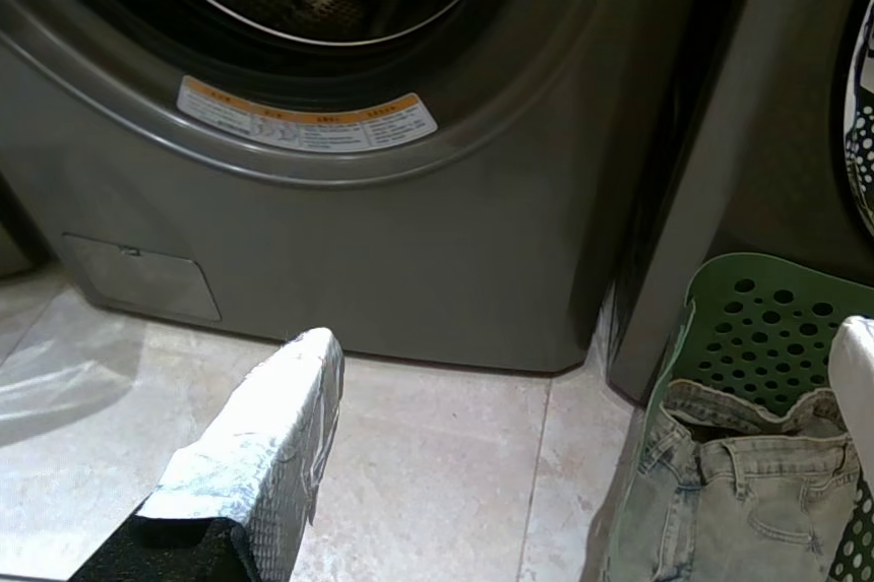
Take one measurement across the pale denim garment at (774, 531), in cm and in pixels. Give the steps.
Real span ~ 18.3 cm
Edge pixels: (667, 508), (837, 545)
Apparent span = sqrt((837 - 667)**2 + (545 - 508)**2) = 174 px
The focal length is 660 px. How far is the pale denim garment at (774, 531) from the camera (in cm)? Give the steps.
Depth = focal length * real span / apparent span = 660 * 18.3 / 174 = 69.4 cm
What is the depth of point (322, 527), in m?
0.755
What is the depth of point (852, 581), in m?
0.660
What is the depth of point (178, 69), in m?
0.611
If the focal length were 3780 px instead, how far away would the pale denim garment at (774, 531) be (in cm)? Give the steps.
Depth = focal length * real span / apparent span = 3780 * 18.3 / 174 = 397.6 cm
